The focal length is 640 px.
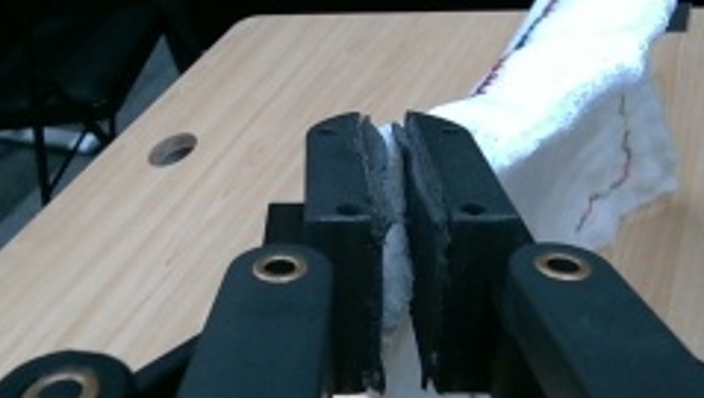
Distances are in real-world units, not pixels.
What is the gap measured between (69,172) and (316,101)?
4.957 ft

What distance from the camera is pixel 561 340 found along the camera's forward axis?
64mm

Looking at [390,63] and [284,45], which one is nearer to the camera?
[390,63]

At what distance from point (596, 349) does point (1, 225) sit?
2.05 m

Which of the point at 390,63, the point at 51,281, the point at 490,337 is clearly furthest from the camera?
the point at 390,63

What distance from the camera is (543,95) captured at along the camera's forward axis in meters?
0.14

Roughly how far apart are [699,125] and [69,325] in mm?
470

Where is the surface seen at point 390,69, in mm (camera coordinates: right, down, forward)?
(36, -124, 608)

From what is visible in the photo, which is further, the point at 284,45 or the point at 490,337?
the point at 284,45

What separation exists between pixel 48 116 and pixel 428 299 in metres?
1.42

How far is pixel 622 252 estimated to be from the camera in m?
0.38

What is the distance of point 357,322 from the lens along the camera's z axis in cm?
8.8

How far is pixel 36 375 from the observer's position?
0.06m

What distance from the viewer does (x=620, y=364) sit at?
6.1 centimetres

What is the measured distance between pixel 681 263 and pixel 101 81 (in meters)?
1.25

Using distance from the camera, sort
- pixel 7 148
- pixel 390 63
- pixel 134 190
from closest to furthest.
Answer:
pixel 134 190
pixel 390 63
pixel 7 148

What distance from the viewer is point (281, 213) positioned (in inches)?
3.98

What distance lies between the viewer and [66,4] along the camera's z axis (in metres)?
1.71

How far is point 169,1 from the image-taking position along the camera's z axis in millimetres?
1516

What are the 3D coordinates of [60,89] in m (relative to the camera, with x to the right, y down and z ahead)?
(-0.612, -0.229, 1.319)

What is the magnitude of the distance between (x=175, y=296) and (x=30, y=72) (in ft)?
3.48

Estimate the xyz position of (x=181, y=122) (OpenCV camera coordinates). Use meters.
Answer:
(-0.172, -0.077, 0.638)

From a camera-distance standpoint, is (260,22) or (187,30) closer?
(260,22)
